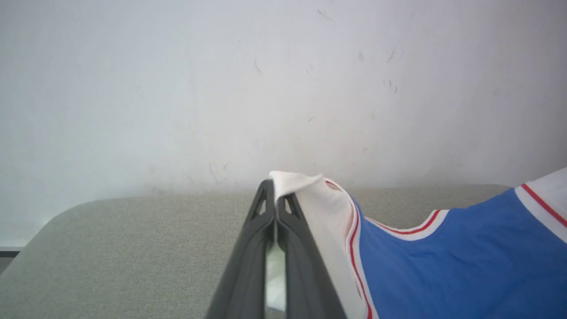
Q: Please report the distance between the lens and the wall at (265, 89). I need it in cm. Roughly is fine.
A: 43
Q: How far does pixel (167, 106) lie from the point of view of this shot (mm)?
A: 431
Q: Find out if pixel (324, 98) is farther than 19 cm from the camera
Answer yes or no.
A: yes
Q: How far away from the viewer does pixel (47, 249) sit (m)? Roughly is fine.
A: 0.33
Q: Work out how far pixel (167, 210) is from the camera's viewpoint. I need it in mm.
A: 405
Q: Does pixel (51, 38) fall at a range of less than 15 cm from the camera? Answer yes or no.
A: no
